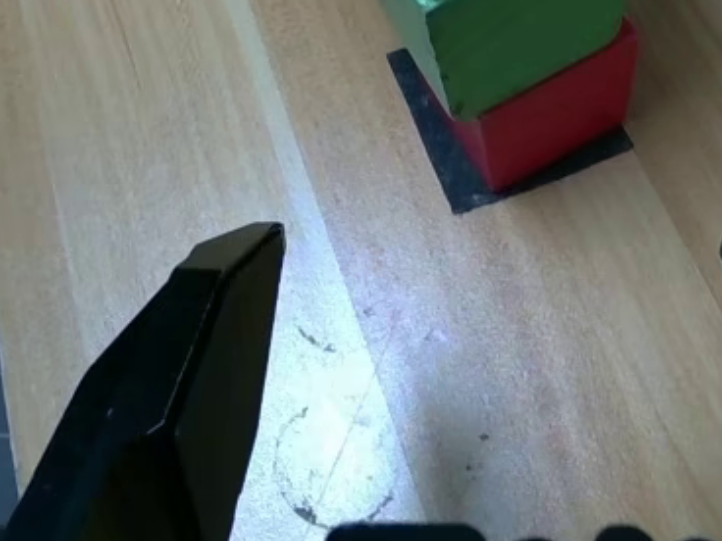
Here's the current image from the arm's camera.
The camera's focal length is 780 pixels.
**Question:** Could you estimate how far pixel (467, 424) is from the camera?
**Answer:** Approx. 7.0 inches

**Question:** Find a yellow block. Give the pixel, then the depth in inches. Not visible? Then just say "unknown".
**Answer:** unknown

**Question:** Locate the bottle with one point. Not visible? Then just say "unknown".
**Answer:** unknown

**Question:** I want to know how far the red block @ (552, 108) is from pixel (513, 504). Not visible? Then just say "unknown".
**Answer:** Approx. 3.4 inches

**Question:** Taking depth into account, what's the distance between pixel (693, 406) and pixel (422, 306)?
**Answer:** Approx. 2.6 inches

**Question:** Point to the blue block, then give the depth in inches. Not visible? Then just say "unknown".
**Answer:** unknown

